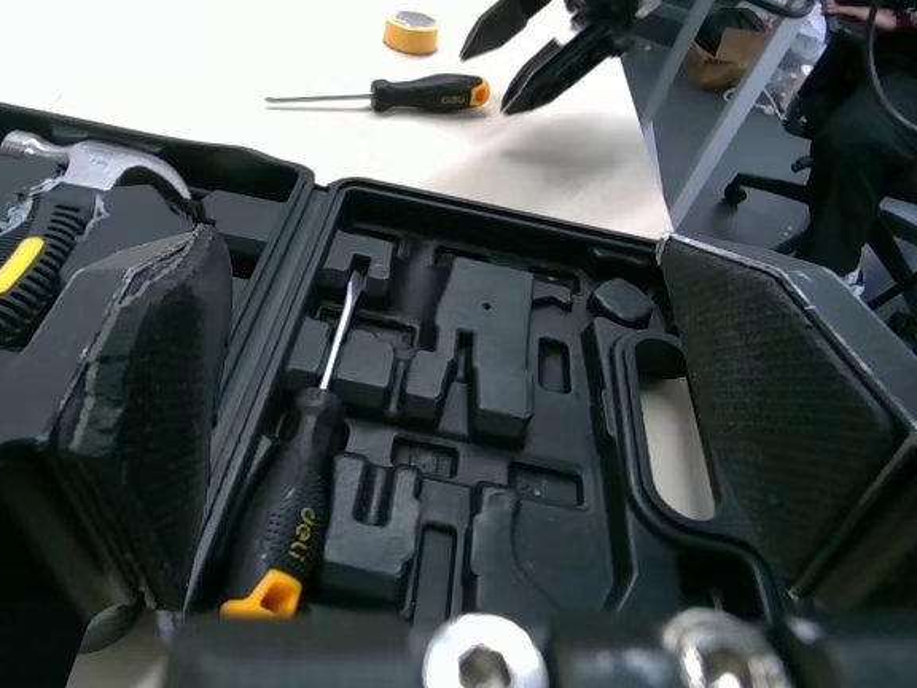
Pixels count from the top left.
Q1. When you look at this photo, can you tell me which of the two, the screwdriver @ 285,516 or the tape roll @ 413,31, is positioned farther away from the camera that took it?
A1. The tape roll.

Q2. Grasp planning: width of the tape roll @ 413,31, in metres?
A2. About 0.044 m.

